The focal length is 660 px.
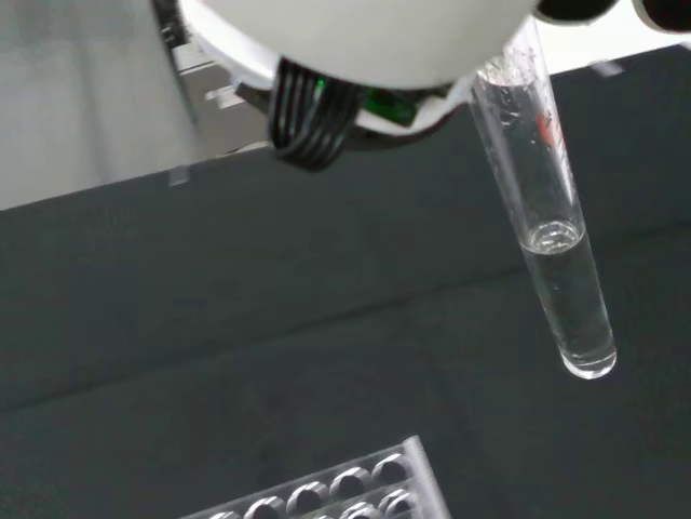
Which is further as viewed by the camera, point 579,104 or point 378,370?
point 579,104

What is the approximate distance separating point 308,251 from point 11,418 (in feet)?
0.955

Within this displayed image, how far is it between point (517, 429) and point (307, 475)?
149 millimetres

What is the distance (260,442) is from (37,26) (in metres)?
1.905

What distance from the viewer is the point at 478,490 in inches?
16.89

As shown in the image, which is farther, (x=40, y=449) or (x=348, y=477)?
(x=40, y=449)

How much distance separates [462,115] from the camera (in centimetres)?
82.1

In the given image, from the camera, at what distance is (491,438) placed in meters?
0.457

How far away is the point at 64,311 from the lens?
62.6cm

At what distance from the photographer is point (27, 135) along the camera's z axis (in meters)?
1.516

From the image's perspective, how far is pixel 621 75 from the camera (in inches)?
33.21

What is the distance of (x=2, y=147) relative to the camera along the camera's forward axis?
4.879ft

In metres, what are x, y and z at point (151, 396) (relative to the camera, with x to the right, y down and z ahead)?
(-0.157, 0.108, 0.529)

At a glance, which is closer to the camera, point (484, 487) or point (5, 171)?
point (484, 487)

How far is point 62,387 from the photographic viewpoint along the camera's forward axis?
550 millimetres

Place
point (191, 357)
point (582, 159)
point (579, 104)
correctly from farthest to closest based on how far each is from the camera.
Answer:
point (579, 104), point (582, 159), point (191, 357)

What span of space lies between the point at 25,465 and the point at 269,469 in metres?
0.187

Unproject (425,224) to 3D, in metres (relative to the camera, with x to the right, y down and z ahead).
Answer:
(0.077, -0.036, 0.658)

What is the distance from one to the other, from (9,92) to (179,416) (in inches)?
58.79

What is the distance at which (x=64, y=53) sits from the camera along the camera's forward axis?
1.816 m

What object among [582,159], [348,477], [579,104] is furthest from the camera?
[579,104]

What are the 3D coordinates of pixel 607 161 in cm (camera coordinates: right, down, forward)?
(27.2, -10.4, 70.0)

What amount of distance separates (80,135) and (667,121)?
121.9cm
